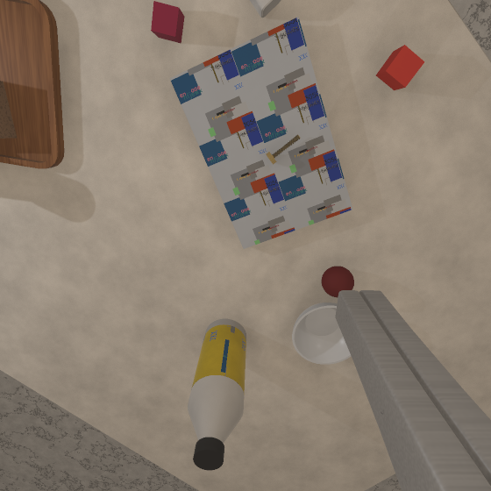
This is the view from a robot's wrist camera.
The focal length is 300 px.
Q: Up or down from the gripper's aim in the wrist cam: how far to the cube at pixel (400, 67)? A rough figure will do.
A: 10 centimetres up in the tool frame.
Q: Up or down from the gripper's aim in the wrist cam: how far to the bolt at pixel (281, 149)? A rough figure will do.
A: 2 centimetres up in the tool frame.
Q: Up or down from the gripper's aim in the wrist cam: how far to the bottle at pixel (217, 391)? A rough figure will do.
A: 23 centimetres down in the tool frame.
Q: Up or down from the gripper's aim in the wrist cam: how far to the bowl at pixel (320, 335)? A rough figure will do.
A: 26 centimetres down in the tool frame.
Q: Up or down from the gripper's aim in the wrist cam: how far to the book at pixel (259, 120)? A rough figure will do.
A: 5 centimetres up in the tool frame.
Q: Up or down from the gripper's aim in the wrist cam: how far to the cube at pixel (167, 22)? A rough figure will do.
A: 14 centimetres up in the tool frame.
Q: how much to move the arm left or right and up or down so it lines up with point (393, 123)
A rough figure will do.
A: The move is 14 centimetres right and 5 centimetres up.
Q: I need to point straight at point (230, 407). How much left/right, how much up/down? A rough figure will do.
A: 5 centimetres left and 24 centimetres down.
